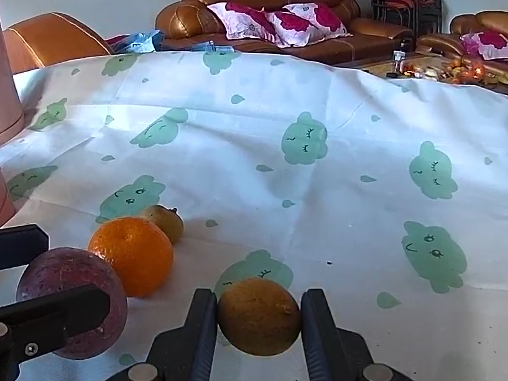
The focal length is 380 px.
[request] If I'm looking into the lens and want the orange @ (135,246) moved next to the brownish-yellow round fruit @ (256,313), do I move it to my right or left?
[reply] left
[request] If the aim is to nudge the orange @ (135,246) so it ends up further from the brownish-yellow round fruit @ (256,313), should the gripper contact the orange @ (135,246) on its left or right side from the camera's perspective?
[reply] right
[request] If objects in the photo were listed from top to bottom, which of the orange @ (135,246) or the brownish-yellow round fruit @ (256,313) would come later?
[reply] the brownish-yellow round fruit
